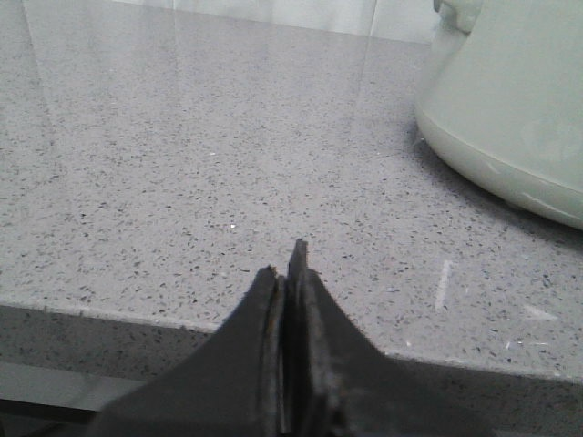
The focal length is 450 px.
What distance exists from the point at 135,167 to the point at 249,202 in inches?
3.14

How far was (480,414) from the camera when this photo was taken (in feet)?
0.613

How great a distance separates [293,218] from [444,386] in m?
0.113

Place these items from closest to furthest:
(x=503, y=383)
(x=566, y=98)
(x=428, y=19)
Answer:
(x=503, y=383), (x=566, y=98), (x=428, y=19)

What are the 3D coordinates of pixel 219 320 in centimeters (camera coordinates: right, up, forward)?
(-2.9, -5.0, 18.2)

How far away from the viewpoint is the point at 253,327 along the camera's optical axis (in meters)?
0.086

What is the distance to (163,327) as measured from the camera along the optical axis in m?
0.179

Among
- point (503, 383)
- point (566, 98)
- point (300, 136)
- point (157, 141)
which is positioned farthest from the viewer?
point (300, 136)

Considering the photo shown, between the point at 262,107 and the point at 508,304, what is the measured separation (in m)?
0.261

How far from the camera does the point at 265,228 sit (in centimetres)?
24.1

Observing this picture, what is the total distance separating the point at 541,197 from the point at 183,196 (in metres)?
0.202

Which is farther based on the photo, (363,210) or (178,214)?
(363,210)

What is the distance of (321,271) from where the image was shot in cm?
21.5

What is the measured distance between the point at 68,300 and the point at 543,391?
19.4cm

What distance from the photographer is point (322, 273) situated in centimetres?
21.4

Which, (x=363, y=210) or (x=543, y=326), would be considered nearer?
(x=543, y=326)

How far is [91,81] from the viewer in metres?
0.405

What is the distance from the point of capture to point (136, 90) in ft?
1.303

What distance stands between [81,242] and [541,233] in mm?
254

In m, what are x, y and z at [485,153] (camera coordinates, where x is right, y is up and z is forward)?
(0.114, 0.026, 0.264)

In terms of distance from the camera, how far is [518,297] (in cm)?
21.6

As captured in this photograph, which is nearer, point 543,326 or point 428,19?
point 543,326

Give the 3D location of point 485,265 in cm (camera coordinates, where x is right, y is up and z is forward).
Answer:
(10.1, -3.5, 23.5)
